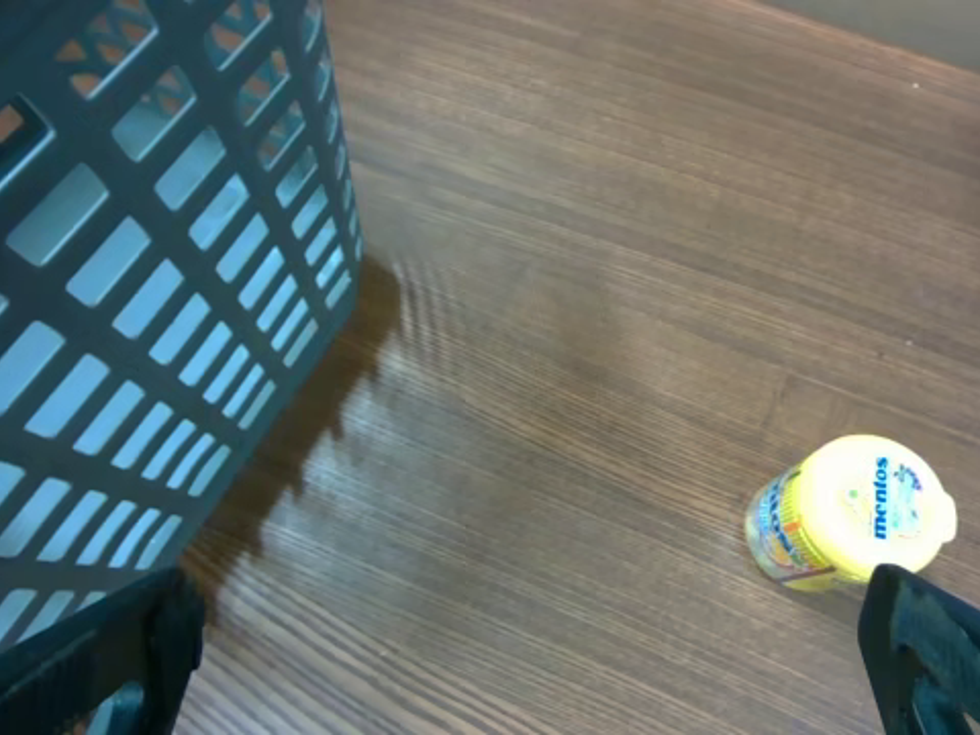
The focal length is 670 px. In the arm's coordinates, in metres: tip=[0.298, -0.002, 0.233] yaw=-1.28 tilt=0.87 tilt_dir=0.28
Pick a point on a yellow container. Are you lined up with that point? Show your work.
Yellow container: pixel (854, 513)
Where the gripper would land if lowered straight down: (521, 644)
Gap right in the image: about 0.127 m
Gap up in the image: about 0.044 m
Image right, in the arm's axes = (cos(yaw), sin(yaw)) = (cos(-1.28), sin(-1.28)) = (0.287, -0.958)
Image up, in the arm's axes = (-sin(yaw), cos(yaw)) = (0.958, 0.287)
Move = gap right * image right + gap up * image up = 0.127 * (0.287, -0.958) + 0.044 * (0.958, 0.287) = (0.079, -0.109) m
New position = tip + move = (0.298, -0.002) + (0.079, -0.109) = (0.377, -0.111) m
Length of the move = sqrt(0.079^2 + (-0.109)^2) = 0.135 m
Lined up (within 0.02 m)? 0.135 >= 0.02, so no
